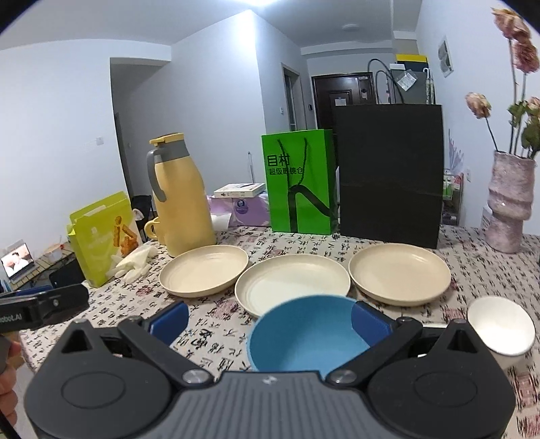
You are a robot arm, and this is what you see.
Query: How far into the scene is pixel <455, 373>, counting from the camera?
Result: 0.045 m, roughly.
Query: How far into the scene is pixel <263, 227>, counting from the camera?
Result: 0.773 m, roughly.
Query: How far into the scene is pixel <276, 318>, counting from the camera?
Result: 0.307 m, roughly.
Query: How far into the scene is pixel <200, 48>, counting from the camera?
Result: 2.575 m, roughly.
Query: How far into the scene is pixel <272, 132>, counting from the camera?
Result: 2.943 m, roughly.
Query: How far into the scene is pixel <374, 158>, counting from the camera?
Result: 0.526 m, roughly.
